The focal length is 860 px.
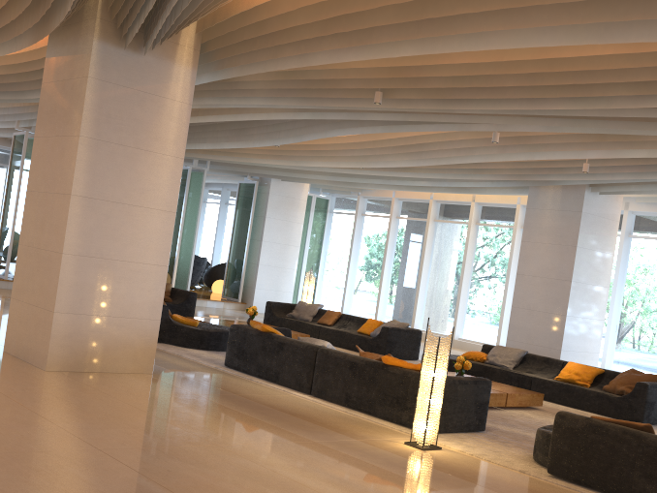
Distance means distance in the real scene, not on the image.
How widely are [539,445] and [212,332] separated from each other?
6.27 m

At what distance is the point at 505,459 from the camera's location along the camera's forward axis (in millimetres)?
7735

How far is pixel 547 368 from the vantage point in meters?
13.3

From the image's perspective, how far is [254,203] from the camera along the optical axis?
22580 mm

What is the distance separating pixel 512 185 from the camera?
16121mm

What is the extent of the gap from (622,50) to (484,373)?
6.82 m

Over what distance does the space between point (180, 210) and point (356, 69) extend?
12.0 meters

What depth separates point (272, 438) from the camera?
738 cm

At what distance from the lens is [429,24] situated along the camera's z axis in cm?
733

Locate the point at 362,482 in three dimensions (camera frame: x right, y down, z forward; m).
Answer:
(0.25, 1.74, 6.25)

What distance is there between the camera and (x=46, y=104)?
10018 mm

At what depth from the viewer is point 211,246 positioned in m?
29.3

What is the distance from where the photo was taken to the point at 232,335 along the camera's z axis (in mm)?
11230

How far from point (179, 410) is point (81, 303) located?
6.69 ft

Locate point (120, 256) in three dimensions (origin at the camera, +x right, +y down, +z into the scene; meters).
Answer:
(-2.28, 0.11, 9.62)

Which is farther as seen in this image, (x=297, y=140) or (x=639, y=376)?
(x=297, y=140)

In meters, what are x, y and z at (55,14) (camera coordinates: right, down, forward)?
(-2.77, -2.36, 9.03)

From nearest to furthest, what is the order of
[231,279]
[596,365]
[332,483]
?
[332,483] < [596,365] < [231,279]

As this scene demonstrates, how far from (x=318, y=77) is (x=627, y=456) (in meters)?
5.91

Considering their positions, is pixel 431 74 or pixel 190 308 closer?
pixel 431 74

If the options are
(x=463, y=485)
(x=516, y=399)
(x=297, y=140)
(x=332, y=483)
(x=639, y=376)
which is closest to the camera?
(x=332, y=483)

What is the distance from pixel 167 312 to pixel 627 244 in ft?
31.3

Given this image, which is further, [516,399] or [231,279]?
[231,279]
